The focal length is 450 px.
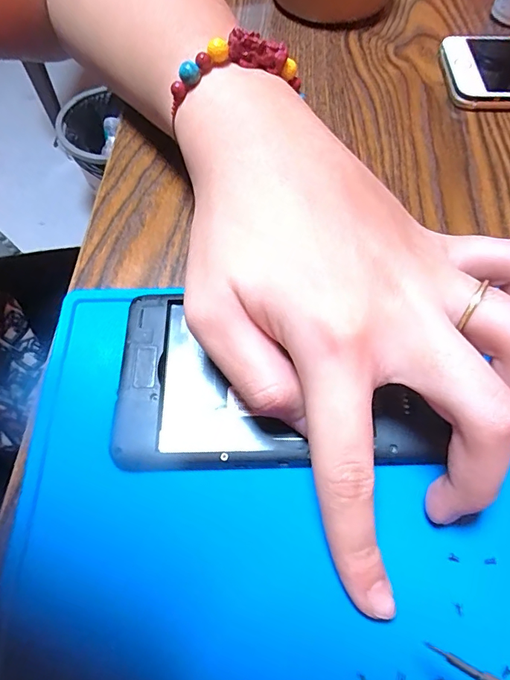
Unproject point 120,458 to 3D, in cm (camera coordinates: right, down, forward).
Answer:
(-5.0, 4.3, 16.8)

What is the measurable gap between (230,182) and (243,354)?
0.201ft

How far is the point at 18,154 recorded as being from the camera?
1348mm

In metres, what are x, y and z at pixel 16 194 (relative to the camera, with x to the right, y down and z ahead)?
(-0.734, -0.453, 1.349)

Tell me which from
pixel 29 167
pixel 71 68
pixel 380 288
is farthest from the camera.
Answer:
pixel 29 167

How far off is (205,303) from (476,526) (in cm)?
12.4

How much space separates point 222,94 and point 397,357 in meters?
0.118

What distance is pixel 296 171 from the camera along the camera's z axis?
15.3 centimetres

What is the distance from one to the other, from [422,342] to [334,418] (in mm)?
36

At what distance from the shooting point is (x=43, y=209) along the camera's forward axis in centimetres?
135.2

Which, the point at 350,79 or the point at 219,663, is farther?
the point at 350,79

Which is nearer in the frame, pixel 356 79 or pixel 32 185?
pixel 356 79

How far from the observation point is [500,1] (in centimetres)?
29.6

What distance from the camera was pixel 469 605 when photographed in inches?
5.99

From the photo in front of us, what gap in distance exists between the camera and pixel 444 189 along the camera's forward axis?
0.239m

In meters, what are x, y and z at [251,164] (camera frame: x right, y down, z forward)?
(-0.001, -0.062, 0.154)

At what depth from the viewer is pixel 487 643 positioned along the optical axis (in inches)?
5.81

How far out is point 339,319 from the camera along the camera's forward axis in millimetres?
135

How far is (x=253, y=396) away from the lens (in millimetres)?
153

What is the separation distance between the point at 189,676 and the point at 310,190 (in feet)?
0.532

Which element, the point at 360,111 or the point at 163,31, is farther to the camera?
the point at 360,111

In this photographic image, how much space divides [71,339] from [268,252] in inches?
4.16

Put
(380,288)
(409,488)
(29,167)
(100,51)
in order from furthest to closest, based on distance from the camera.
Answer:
1. (29,167)
2. (100,51)
3. (409,488)
4. (380,288)
